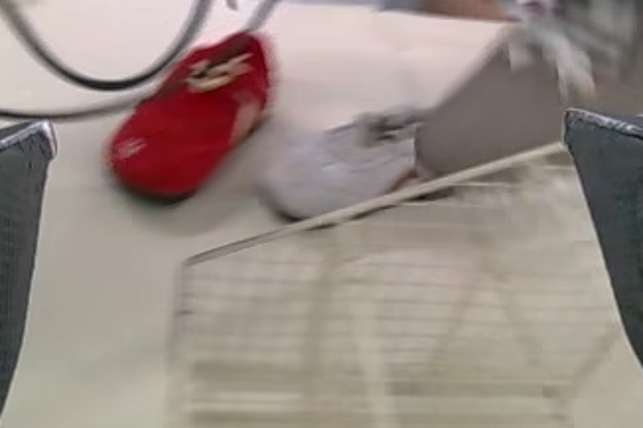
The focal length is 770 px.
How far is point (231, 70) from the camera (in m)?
0.534
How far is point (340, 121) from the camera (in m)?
0.608
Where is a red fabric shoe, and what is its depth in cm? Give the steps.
Pixel: (176, 139)
Opposite edges: (163, 85), (232, 150)
Size in pixels = √((232 − 163)² + (150 − 85)²) = 95 px
Actual size ≈ 6.8 cm
Depth = focal length × actual size ÷ size in pixels = 770 × 6.8 ÷ 95 = 55.1 cm
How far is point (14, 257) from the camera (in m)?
0.088
